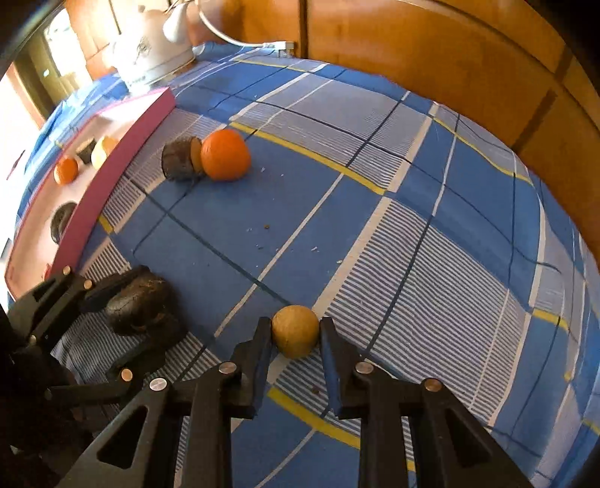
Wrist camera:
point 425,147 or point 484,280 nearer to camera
Point 484,280
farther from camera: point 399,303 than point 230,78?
No
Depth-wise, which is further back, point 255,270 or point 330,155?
Point 330,155
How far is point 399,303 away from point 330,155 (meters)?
0.129 m
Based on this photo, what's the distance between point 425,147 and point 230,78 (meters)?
0.277 m
